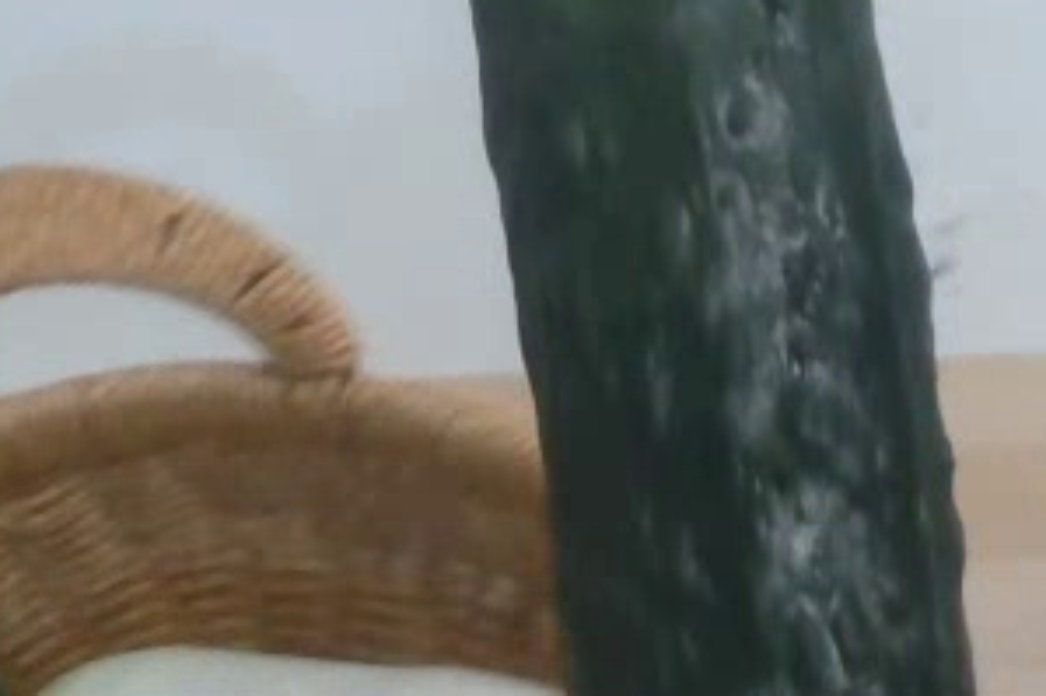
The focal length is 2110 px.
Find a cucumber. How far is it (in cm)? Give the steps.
Position in the image: (694, 141)
Edges: (554, 522), (949, 461)
Apparent size = √((949 - 554)² + (522 - 461)²) = 400 px
Real size ≈ 3.1 cm
Distance = focal length × real size / apparent size = 2110 × 3.1 / 400 = 16.4 cm
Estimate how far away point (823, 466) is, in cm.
16.0
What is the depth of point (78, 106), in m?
0.541
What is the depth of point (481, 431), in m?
0.406
